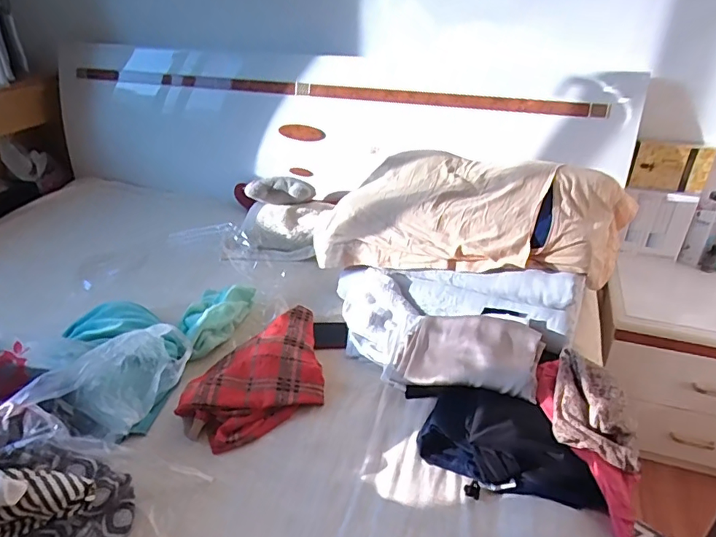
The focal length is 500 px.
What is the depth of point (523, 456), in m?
0.826
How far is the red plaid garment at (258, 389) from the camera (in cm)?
98.7
